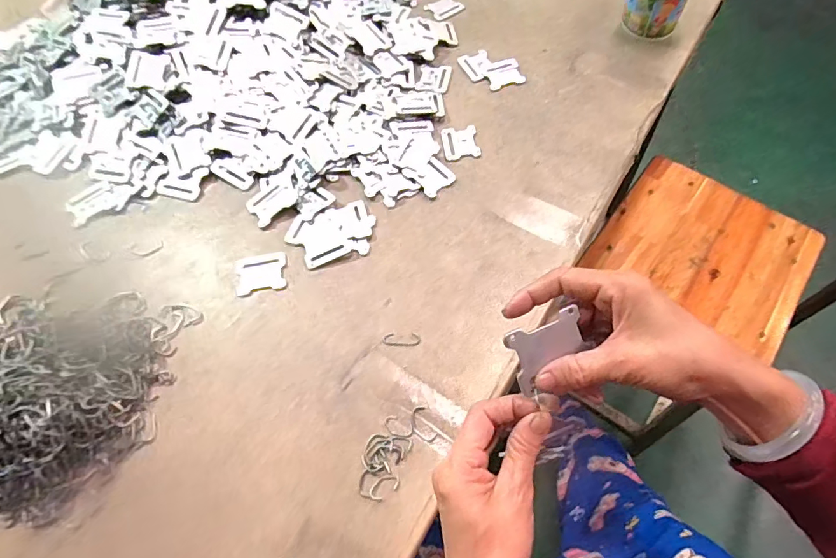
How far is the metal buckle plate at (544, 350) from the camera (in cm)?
28.5
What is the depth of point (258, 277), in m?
0.50
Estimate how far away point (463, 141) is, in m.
0.59
